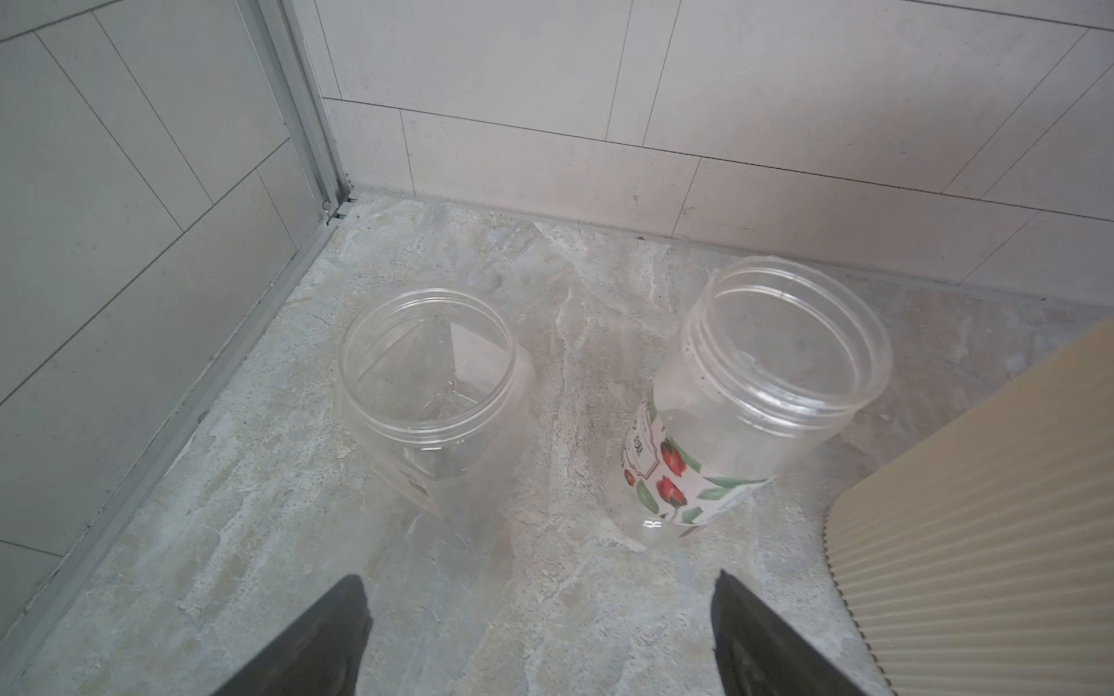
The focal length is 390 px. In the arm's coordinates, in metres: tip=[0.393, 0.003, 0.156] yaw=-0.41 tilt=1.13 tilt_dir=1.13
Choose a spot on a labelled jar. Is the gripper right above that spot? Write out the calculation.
Labelled jar: pixel (702, 443)
Where the gripper would land: (520, 641)
Gap right in the image ≈ 0.063 m
Gap up in the image ≈ 0.050 m
Image right, in the arm's axes = (cos(yaw), sin(yaw)) = (cos(-0.41), sin(-0.41)) = (0.917, -0.399)
Image up, in the arm's axes = (-sin(yaw), cos(yaw)) = (0.399, 0.917)
Move = gap right × image right + gap up × image up = 0.063 × (0.917, -0.399) + 0.050 × (0.399, 0.917) = (0.078, 0.021) m
New position = tip + move = (0.393, 0.003) + (0.078, 0.021) = (0.471, 0.024) m
Length of the move = √(0.078² + 0.021²) = 0.081 m
Lined up (within 0.02 m)? 0.081 ≥ 0.02, so no
